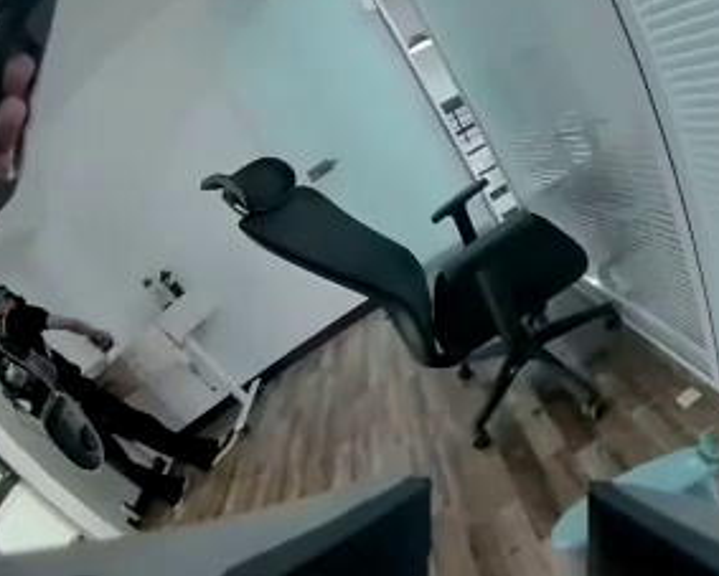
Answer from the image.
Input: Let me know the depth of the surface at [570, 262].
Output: ~85.9 cm
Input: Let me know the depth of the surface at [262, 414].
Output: ~253.0 cm
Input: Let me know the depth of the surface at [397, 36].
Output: ~219.6 cm
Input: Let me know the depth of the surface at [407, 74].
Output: ~225.9 cm
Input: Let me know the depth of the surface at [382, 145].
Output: ~239.2 cm
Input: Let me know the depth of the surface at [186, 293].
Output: ~272.6 cm
